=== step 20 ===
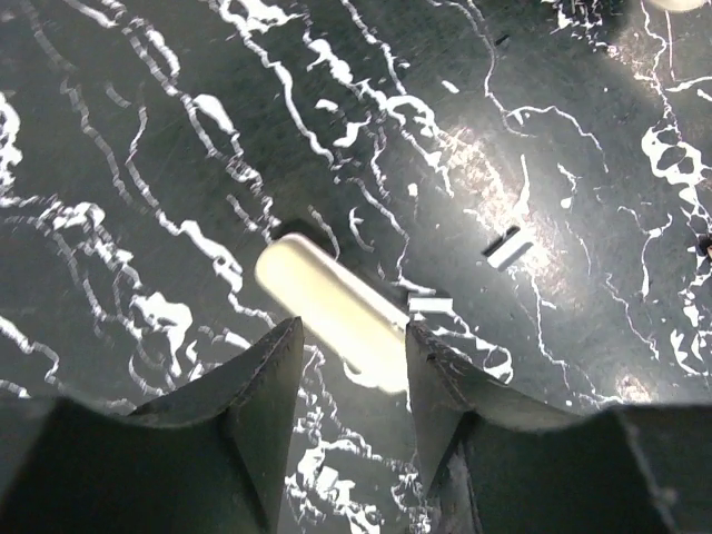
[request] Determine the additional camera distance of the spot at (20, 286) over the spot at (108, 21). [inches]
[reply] 1.6 in.
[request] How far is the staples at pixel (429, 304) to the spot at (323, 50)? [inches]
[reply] 6.3 in.
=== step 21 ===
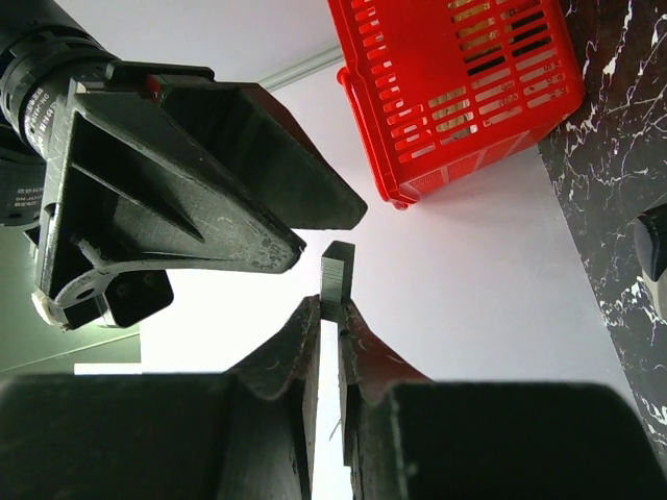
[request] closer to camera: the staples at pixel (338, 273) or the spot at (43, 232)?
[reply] The staples at pixel (338, 273).
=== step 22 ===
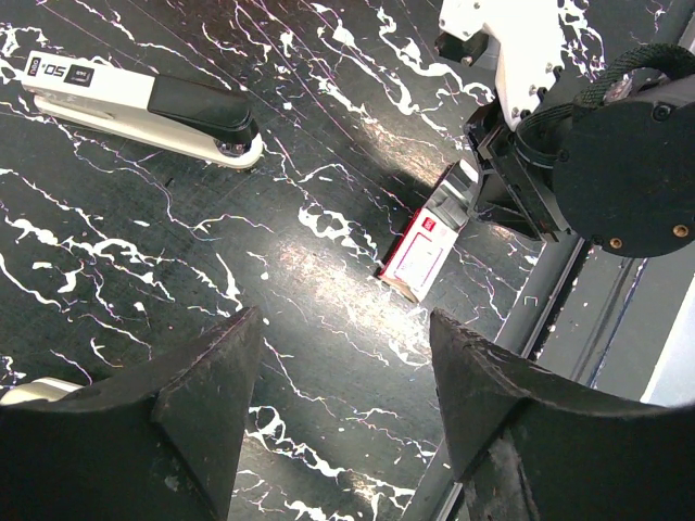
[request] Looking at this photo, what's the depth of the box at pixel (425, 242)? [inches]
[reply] 13.6 in.
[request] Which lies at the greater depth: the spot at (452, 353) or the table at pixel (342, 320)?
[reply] The table at pixel (342, 320).
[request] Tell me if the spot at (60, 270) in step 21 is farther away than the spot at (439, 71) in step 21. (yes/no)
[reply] No.
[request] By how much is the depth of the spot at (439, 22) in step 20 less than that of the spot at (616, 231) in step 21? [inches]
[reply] 9.4 in.
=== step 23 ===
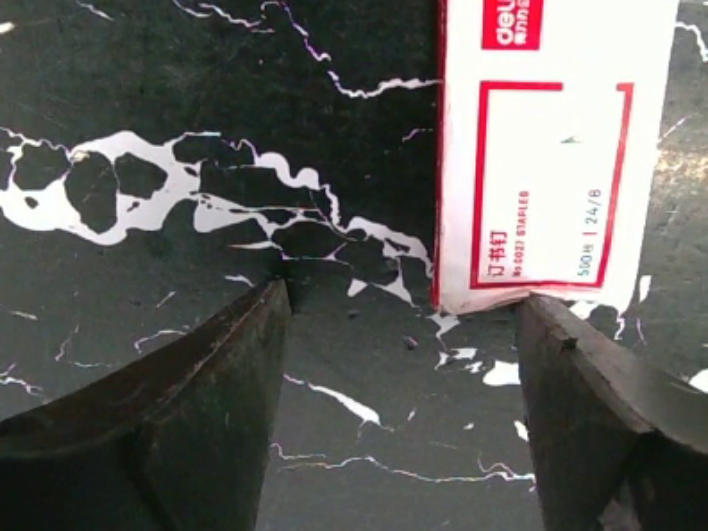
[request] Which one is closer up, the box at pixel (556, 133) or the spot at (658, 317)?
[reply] The box at pixel (556, 133).
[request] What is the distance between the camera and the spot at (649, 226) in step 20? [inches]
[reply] 10.1 in.
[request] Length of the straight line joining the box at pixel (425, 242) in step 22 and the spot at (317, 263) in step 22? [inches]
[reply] 3.5 in.
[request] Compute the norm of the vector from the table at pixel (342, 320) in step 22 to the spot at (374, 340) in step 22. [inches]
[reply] 1.2 in.
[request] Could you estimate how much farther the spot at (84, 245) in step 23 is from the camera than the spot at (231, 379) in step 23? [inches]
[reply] 1.8 in.
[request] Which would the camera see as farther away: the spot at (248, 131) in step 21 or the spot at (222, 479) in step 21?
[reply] The spot at (248, 131) in step 21.
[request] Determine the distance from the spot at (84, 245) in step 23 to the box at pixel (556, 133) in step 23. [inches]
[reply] 4.0 in.
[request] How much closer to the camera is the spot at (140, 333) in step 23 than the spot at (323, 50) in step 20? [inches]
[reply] 2.9 in.
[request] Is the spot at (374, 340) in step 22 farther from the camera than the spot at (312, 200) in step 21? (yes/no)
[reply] Yes.
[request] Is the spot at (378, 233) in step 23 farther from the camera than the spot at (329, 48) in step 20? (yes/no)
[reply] No.
